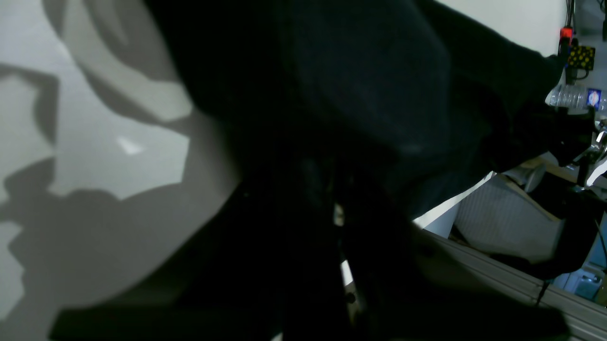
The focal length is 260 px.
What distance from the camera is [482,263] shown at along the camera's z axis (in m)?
0.354

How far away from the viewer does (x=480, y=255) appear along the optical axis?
0.368 m

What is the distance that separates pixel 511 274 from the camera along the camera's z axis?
0.335 metres

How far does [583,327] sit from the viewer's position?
0.879ft

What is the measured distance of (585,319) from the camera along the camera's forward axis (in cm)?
27.4
